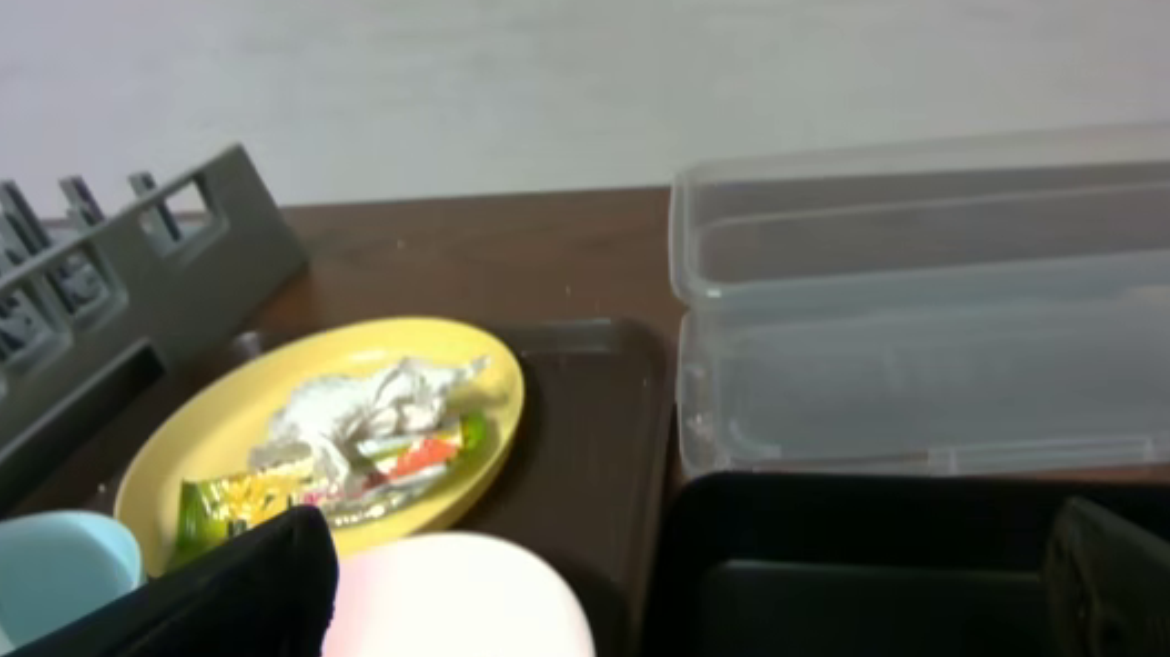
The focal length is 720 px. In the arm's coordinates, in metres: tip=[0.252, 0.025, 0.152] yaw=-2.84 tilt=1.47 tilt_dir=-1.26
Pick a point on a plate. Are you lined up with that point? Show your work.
Plate: at (196, 449)
Going straight down, the gripper lands: below the picture
Gap right in the picture ≈ -0.262 m
Gap up in the picture ≈ 0.208 m
Picture right, in the arm's axes = (cos(yaw), sin(yaw)) = (cos(-2.84), sin(-2.84)) = (-0.955, -0.297)
Picture up, in the arm's axes = (-sin(yaw), cos(yaw)) = (0.297, -0.955)
Move = gap right × picture right + gap up × picture up = -0.262 × (-0.955, -0.297) + 0.208 × (0.297, -0.955) = (0.312, -0.121) m
New position = tip + move = (0.252, 0.025) + (0.312, -0.121) = (0.564, -0.096) m
Length of the move = √(0.312² + (-0.121)²) = 0.335 m
Lined up (within 0.02 m)? 0.335 ≥ 0.02, so no
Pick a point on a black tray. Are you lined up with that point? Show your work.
Black tray: at (846, 587)
Going straight down, the gripper lands: below the picture
Gap right in the picture ≈ 0.045 m
Gap up in the picture ≈ 0.115 m
Picture right, in the arm's axes = (cos(yaw), sin(yaw)) = (cos(-2.84), sin(-2.84)) = (-0.955, -0.297)
Picture up, in the arm's axes = (-sin(yaw), cos(yaw)) = (0.297, -0.955)
Move = gap right × picture right + gap up × picture up = 0.045 × (-0.955, -0.297) + 0.115 × (0.297, -0.955) = (-0.009, -0.123) m
New position = tip + move = (0.252, 0.025) + (-0.009, -0.123) = (0.243, -0.098) m
Length of the move = √((-0.009)² + (-0.123)²) = 0.123 m
Lined up (within 0.02 m)? 0.123 ≥ 0.02, so no
